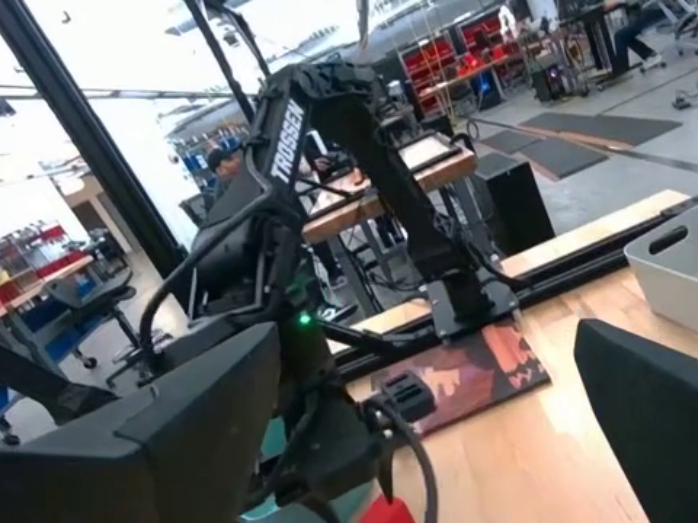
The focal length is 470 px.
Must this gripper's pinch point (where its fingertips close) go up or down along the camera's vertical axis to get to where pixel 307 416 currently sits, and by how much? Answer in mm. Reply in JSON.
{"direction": "down", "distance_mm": 92}

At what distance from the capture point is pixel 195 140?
4622 millimetres

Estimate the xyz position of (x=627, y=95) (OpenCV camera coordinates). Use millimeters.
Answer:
(2967, -1777, 4704)

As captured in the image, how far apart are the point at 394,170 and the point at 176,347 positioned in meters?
0.358

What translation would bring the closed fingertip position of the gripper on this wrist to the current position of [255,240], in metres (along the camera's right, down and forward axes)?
(-0.084, -0.032, 0.221)

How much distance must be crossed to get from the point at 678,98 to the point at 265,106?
4760 mm

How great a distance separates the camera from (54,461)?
0.046 meters

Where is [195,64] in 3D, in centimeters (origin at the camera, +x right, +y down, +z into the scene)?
(-141.6, -183.8, 448.9)

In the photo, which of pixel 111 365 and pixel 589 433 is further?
pixel 111 365

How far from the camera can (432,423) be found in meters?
0.537

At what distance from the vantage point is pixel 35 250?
13.723 ft

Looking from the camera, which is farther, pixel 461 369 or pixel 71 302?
pixel 71 302

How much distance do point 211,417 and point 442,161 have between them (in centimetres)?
196.3

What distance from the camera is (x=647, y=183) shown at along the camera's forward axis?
108.44 inches

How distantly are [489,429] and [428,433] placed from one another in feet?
0.240

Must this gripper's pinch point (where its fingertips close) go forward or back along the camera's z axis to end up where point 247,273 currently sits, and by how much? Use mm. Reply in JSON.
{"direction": "forward", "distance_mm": 225}

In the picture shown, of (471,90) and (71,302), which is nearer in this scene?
(71,302)

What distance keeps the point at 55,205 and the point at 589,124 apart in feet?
16.547

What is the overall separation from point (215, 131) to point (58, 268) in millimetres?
1820

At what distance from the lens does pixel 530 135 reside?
16.218 ft

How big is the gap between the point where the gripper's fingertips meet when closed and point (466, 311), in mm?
592

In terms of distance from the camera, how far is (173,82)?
4458 millimetres

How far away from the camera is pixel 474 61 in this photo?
5.056 meters

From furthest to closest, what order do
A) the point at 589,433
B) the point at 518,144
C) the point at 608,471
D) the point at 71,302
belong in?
the point at 518,144, the point at 71,302, the point at 589,433, the point at 608,471

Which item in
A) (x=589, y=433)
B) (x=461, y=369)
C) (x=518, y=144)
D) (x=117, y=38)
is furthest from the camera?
(x=518, y=144)

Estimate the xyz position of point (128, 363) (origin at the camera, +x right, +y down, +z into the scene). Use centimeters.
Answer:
(-174.1, 81.5, 391.2)

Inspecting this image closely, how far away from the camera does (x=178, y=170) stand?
458.8 centimetres
